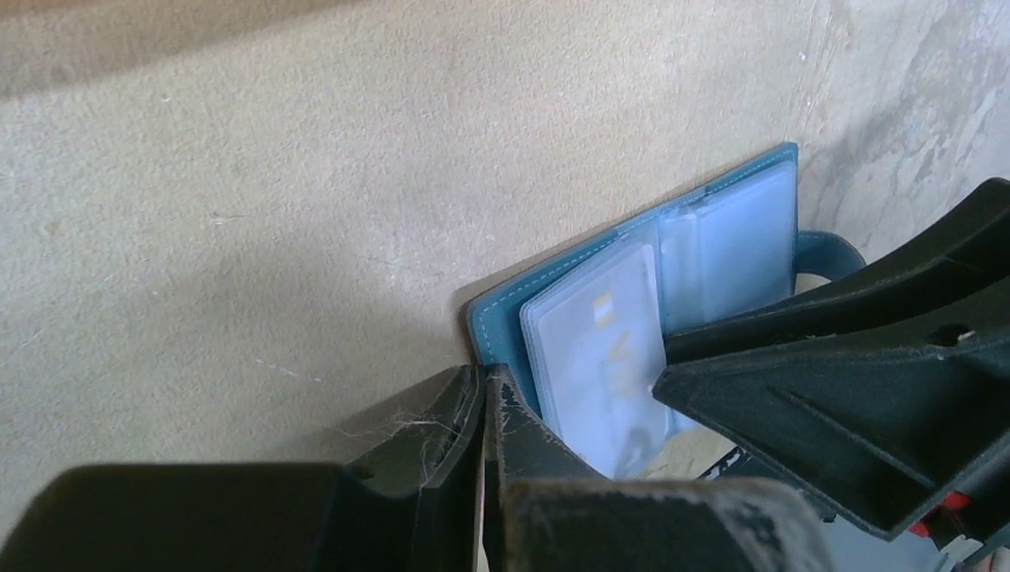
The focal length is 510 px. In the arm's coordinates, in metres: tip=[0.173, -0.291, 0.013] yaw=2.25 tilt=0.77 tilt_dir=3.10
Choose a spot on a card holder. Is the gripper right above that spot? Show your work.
Card holder: pixel (502, 312)
Spot straight below the gripper: (476, 370)
Error right in the picture ≈ 0.005 m
Error up in the picture ≈ 0.019 m
Picture right, in the arm's axes = (cos(yaw), sin(yaw)) = (cos(2.25), sin(2.25)) = (-0.628, 0.778)
Picture up, in the arm's axes = (-sin(yaw), cos(yaw)) = (-0.778, -0.628)
Move = error right × picture right + error up × picture up = 0.005 × (-0.628, 0.778) + 0.019 × (-0.778, -0.628) = (-0.018, -0.008) m
Goal = tip + move = (0.173, -0.291) + (-0.018, -0.008) = (0.155, -0.299) m
Length of the move = √((-0.018)² + (-0.008)²) = 0.01970 m
Lined up (within 0.02 m)? 0.01970 < 0.02, so yes
